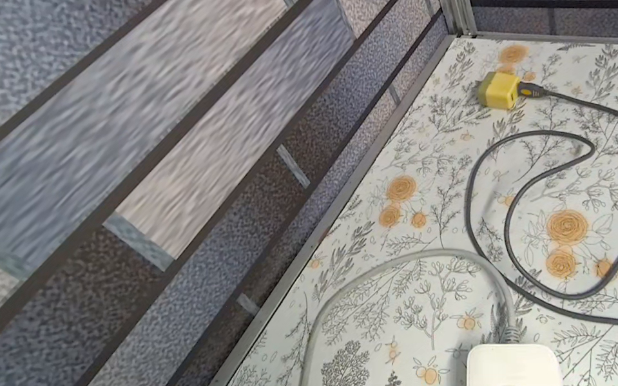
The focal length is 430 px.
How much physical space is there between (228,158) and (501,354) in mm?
331

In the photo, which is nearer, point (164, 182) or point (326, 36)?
point (164, 182)

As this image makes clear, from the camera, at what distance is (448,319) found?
412 millimetres

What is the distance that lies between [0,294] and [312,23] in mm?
387

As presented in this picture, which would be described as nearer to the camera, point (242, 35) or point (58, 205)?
point (58, 205)

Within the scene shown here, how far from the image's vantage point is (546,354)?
1.060ft

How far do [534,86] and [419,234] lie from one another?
0.233m

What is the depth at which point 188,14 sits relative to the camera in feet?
1.434

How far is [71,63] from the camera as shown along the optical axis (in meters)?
0.387

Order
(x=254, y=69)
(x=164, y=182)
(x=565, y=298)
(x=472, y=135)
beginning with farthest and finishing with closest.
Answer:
(x=472, y=135) → (x=254, y=69) → (x=164, y=182) → (x=565, y=298)

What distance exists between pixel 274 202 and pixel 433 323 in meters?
0.238

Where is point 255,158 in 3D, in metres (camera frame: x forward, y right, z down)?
(0.522, -0.056, -0.038)

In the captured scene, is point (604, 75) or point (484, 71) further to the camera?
point (484, 71)

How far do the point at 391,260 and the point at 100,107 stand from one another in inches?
12.13

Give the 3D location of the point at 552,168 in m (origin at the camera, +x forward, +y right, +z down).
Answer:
(0.440, 0.271, -0.025)

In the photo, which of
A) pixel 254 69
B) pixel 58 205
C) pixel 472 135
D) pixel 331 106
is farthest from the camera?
pixel 331 106

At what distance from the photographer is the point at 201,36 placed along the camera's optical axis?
1.476 feet

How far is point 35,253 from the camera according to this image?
401 millimetres

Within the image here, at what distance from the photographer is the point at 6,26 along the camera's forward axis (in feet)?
1.166

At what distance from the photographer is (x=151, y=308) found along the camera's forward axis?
1.561 feet

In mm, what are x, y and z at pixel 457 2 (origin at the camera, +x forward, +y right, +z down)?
(683, 252, -301)

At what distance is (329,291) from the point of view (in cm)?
50.1

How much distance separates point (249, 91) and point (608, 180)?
0.397 metres
